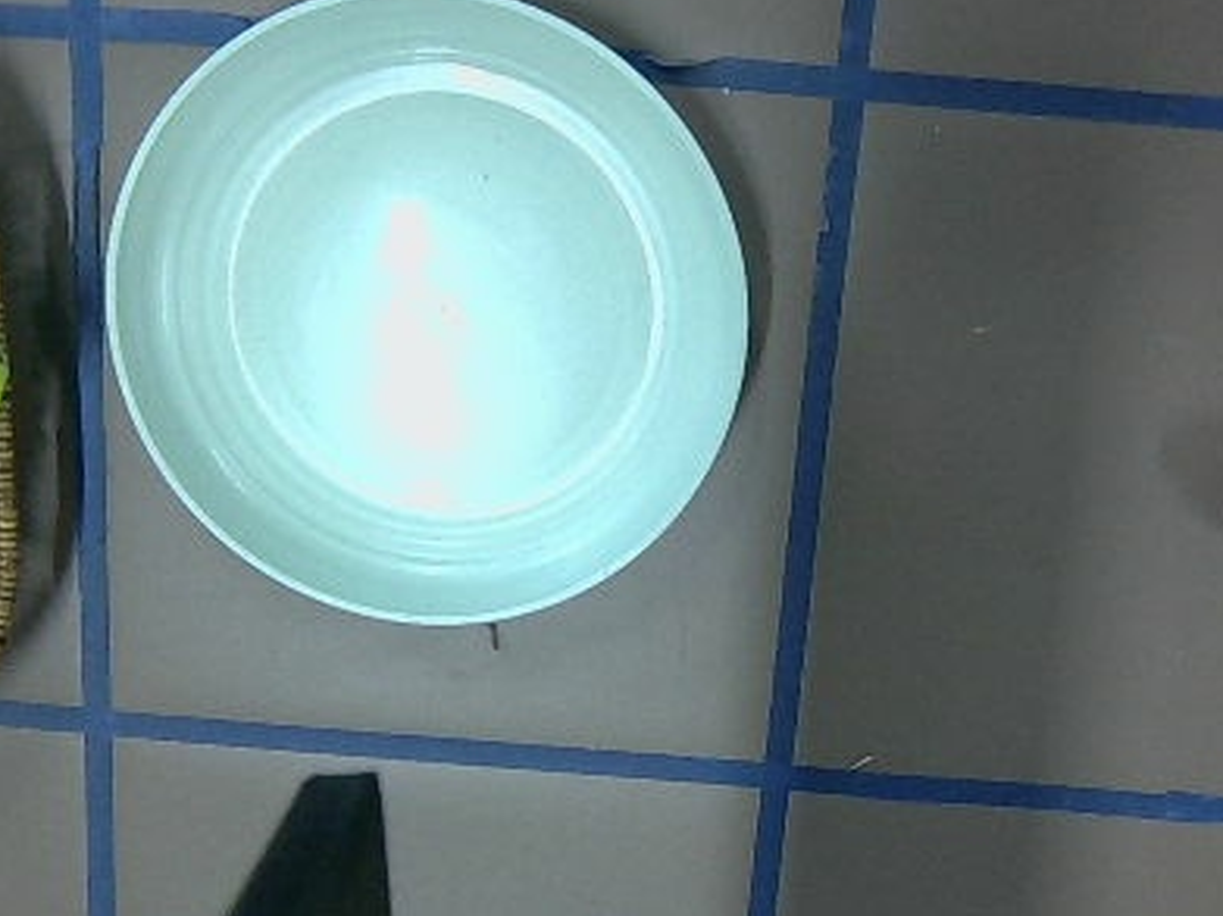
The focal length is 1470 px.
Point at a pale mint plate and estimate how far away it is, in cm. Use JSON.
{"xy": [430, 279], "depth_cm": 46.2}
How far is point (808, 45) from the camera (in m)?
0.449
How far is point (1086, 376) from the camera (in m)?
0.474
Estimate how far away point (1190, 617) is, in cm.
49.4
